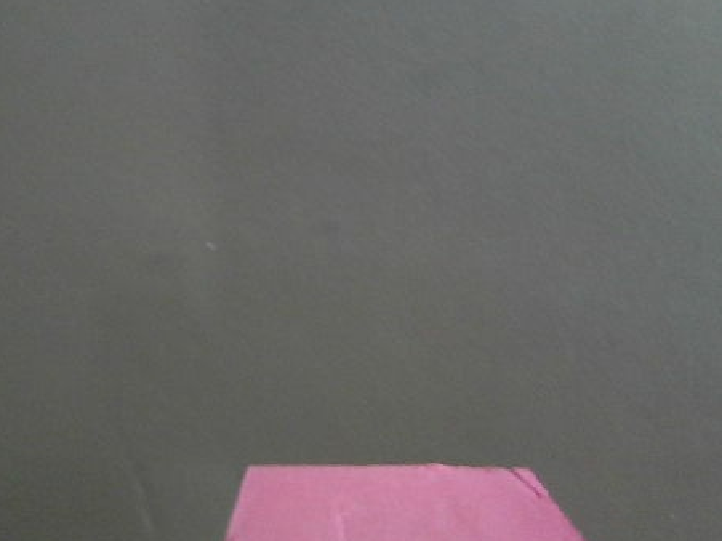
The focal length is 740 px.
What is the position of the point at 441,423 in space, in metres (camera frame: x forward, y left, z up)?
(0.206, -0.022, -0.042)

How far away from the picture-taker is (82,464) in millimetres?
208

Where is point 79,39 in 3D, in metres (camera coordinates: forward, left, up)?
(0.205, 0.080, 0.066)

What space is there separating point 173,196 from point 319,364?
6.2 centimetres

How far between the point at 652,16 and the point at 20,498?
0.221 metres

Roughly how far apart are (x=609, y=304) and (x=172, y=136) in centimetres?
12.9

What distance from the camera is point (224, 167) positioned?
0.672 feet

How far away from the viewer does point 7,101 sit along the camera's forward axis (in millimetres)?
206

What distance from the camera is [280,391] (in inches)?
8.13

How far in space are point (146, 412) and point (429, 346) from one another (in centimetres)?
8.1

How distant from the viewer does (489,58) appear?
203mm

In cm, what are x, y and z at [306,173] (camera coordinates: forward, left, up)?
(20.4, 1.5, 2.7)

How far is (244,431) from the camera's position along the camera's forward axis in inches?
8.15

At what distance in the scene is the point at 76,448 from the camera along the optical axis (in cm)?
20.8

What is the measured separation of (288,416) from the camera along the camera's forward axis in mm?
207

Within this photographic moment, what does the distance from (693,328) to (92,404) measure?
16.6 centimetres

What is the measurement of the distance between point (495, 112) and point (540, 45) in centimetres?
2.2

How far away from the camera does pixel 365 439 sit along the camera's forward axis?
20.6 centimetres
